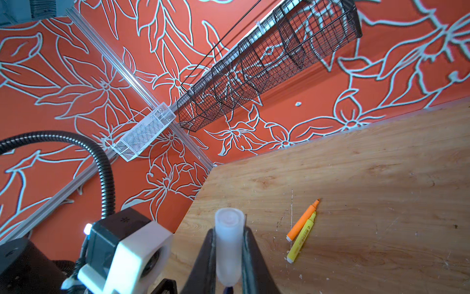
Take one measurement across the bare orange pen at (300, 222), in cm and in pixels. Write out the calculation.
Actual size ≈ 12.1 cm
Edges: (287, 240), (318, 199)
Size in pixels = √((318 − 287)² + (240 − 199)²) = 51 px
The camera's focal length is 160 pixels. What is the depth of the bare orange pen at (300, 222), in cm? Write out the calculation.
Depth = focal length × actual size ÷ size in pixels = 160 × 12.1 ÷ 51 = 38.0 cm
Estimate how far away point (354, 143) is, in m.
0.471
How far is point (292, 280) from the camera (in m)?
0.336
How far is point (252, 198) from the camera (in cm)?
58.2
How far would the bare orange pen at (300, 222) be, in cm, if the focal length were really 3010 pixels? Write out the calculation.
Depth = focal length × actual size ÷ size in pixels = 3010 × 12.1 ÷ 51 = 714.1 cm
